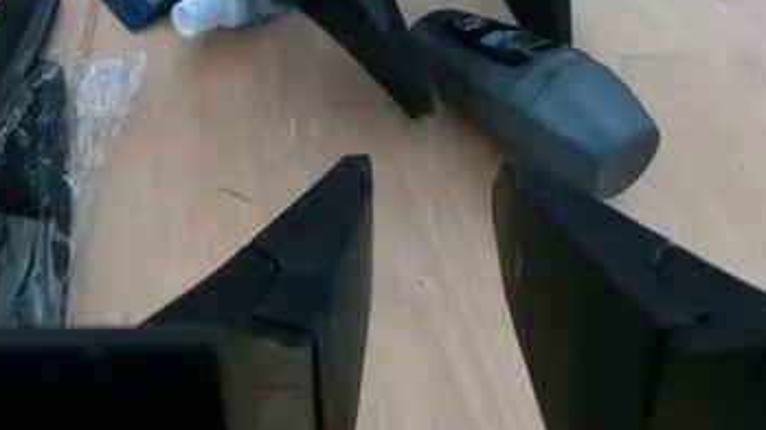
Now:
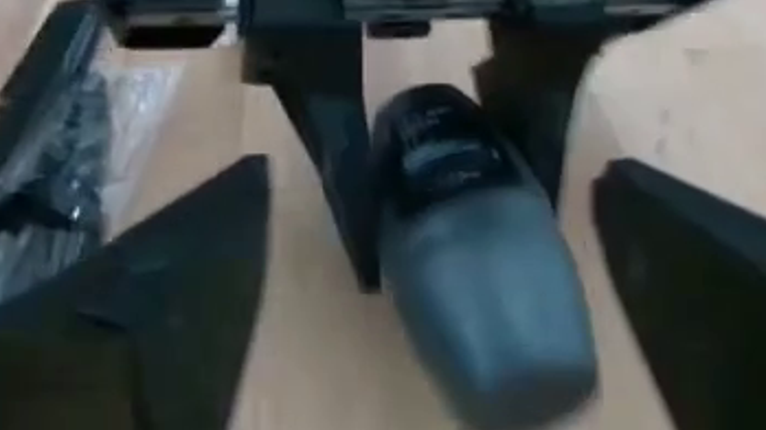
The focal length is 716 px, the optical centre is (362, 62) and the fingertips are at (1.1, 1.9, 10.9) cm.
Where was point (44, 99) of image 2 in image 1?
[4, 86]
